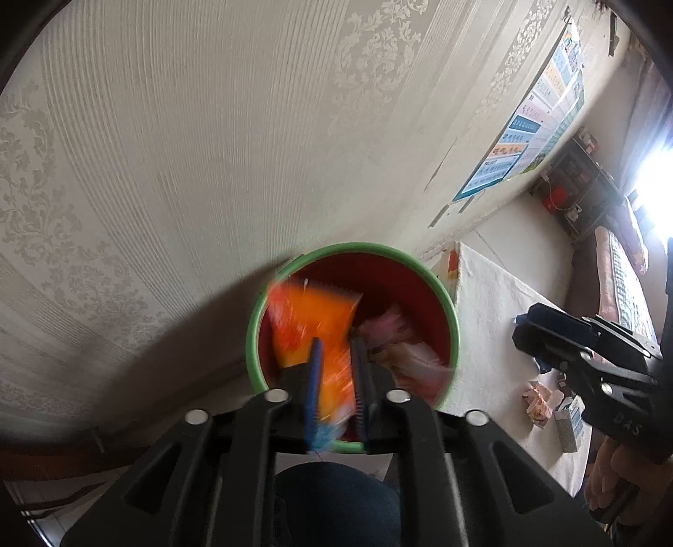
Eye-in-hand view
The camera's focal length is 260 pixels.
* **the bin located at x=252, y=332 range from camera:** 25.4 centimeters
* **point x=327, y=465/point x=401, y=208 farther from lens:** point x=401, y=208
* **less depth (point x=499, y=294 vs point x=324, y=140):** point x=324, y=140
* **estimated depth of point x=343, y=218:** 33.3 centimeters
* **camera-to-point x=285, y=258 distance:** 32.8 centimeters
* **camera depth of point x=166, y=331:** 27.4 centimeters
